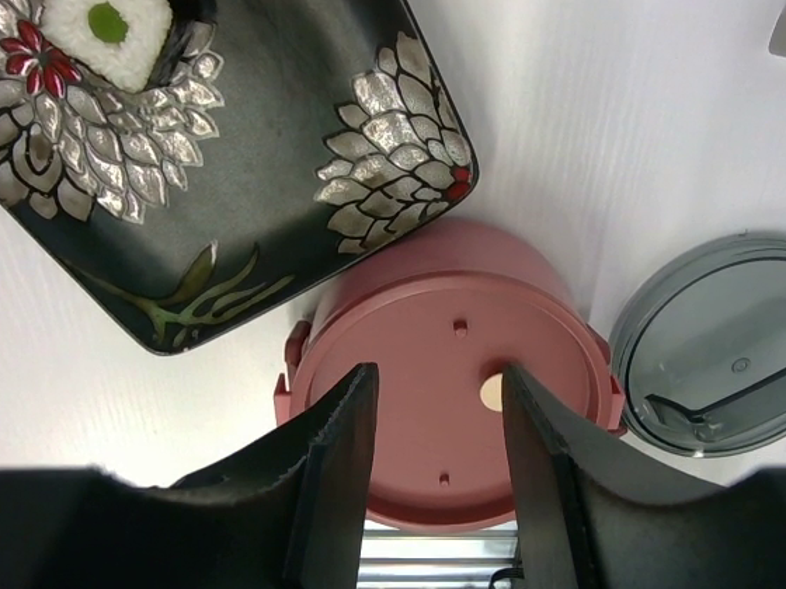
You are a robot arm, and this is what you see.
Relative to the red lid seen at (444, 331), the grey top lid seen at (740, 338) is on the right in the image.
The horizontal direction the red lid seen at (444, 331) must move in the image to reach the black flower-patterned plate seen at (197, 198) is left.
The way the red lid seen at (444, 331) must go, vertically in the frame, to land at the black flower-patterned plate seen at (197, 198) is up.
